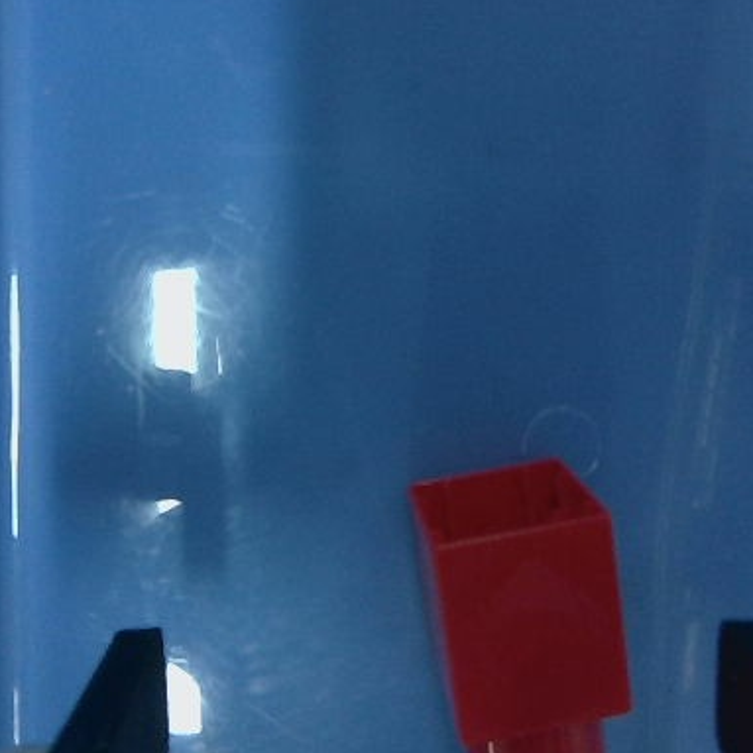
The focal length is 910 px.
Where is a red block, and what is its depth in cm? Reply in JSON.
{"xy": [520, 535], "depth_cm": 15.1}
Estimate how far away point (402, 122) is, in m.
0.166
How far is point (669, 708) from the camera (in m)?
0.188
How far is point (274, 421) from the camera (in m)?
0.171
